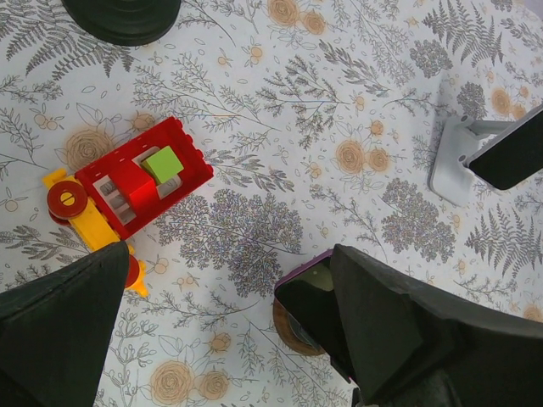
For the phone located at <305, 287> versus the green block located at <161, 164> in the camera frame, the vertical direction is down.
The phone located at <305, 287>, as compared with the green block located at <161, 164>, is found further to the right in the image.
